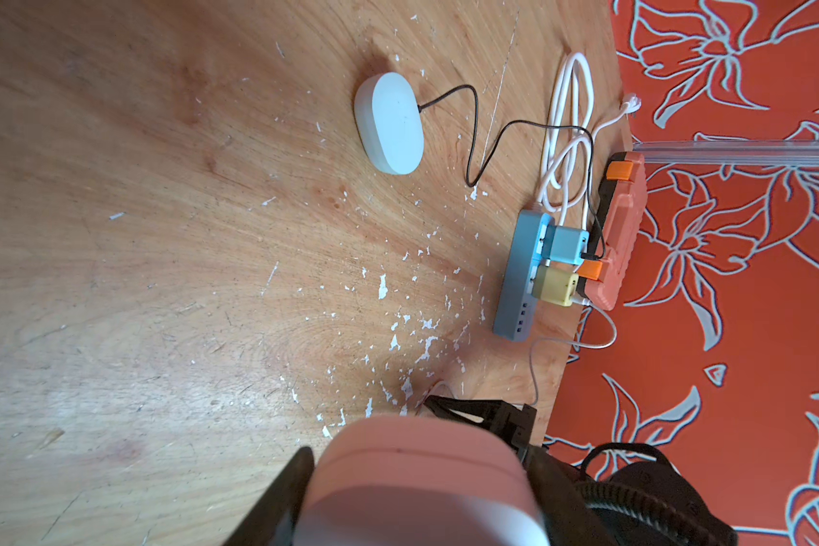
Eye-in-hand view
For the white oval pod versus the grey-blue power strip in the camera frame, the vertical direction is up.
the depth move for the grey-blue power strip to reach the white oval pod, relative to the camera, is closer
